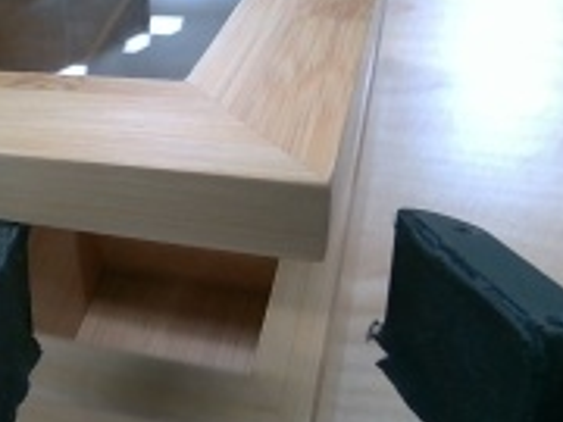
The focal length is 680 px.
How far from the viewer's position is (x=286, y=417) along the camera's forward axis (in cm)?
10.5

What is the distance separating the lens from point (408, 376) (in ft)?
0.321

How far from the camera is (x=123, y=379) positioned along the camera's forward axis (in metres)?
0.115

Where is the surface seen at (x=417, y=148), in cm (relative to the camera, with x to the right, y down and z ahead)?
(5.1, -2.4, 27.6)

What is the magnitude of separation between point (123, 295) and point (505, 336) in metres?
0.162

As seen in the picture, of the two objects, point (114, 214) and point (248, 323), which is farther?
point (248, 323)

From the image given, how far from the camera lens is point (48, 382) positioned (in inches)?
4.54

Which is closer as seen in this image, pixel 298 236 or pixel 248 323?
pixel 298 236

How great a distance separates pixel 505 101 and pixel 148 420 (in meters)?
0.227

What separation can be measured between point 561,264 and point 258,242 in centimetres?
17.8

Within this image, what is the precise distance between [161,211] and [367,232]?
0.171 metres

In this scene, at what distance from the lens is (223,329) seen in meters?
0.216

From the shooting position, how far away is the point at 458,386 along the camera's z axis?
8.7cm

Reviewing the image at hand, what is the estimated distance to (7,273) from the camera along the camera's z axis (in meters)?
0.076

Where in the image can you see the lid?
[10, 135]

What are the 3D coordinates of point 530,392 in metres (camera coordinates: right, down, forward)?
(0.025, 0.019, 0.075)

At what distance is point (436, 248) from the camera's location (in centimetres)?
9.2
